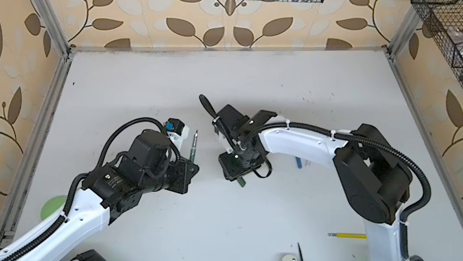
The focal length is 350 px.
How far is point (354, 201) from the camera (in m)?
0.527
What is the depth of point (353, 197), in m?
0.523
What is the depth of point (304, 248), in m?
0.822
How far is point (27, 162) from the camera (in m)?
1.008
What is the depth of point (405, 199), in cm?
54.4
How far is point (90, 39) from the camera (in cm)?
123.4
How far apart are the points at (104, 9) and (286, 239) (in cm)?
86.7
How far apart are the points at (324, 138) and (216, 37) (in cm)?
72.3
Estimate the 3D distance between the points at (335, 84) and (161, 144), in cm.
72.9
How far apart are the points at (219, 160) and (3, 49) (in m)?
0.640
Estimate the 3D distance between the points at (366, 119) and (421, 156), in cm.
17.4
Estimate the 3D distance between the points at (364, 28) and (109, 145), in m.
0.935
